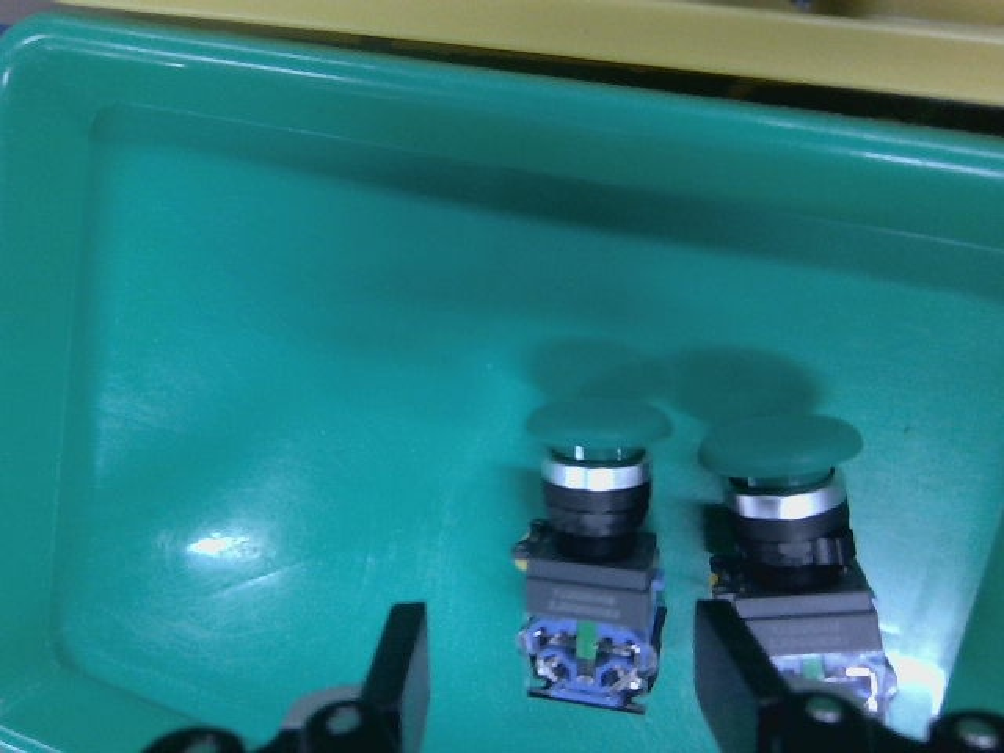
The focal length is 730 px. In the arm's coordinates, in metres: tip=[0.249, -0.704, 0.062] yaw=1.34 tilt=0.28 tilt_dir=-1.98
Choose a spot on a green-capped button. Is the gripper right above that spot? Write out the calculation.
Green-capped button: at (793, 447)
Going straight down, the gripper lands at: (576, 602)
Error right in the image ≈ 0.051 m
Error up in the image ≈ 0.039 m
Image right, in the arm's axes = (cos(yaw), sin(yaw)) = (cos(1.34), sin(1.34)) = (0.229, 0.973)
Image up, in the arm's axes = (-sin(yaw), cos(yaw)) = (-0.973, 0.229)
Move = error right × image right + error up × image up = 0.051 × (0.229, 0.973) + 0.039 × (-0.973, 0.229) = (-0.026, 0.059) m
New position = tip + move = (0.249, -0.704) + (-0.026, 0.059) = (0.223, -0.645) m
Distance to move = √((-0.026)² + 0.059²) = 0.064 m
Lined up (within 0.02 m)? 0.064 ≥ 0.02, so no
